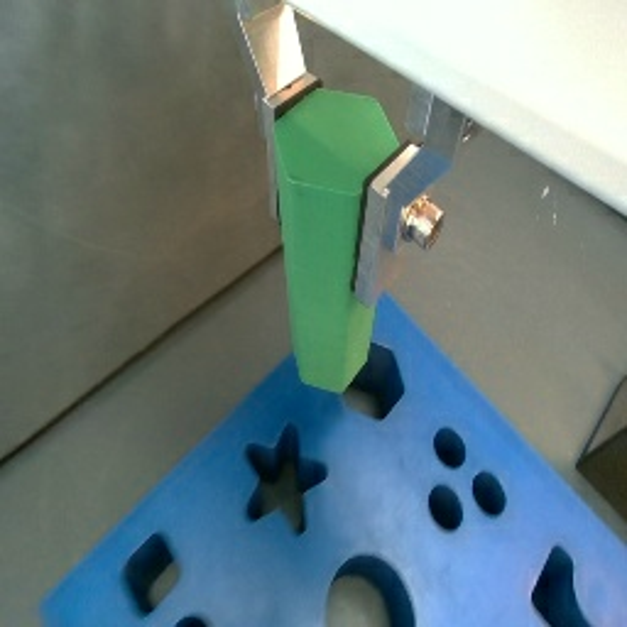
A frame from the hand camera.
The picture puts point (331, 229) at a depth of twelve centimetres.
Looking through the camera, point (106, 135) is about twenty-six centimetres away.
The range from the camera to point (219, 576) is eighteen centimetres.
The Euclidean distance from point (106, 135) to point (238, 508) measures twenty centimetres.
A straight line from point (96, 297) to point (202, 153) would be eleven centimetres long.
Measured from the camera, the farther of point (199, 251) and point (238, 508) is point (199, 251).
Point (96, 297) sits twenty-six centimetres from the camera.
